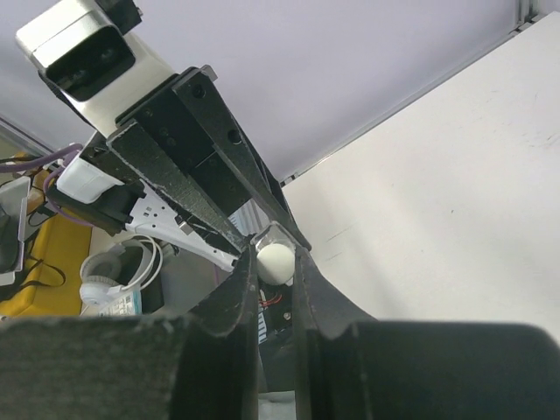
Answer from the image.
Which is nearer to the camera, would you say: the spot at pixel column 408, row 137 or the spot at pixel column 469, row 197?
the spot at pixel column 469, row 197

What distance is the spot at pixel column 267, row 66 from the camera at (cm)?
71.4 cm

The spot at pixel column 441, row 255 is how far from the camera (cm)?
57.2 cm

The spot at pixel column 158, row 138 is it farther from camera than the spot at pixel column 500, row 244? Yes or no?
no

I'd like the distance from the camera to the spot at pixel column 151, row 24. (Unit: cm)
60.4 cm

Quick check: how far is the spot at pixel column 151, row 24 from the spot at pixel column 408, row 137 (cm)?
55.3 cm

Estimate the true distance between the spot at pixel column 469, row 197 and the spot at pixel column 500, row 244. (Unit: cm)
10.2 cm

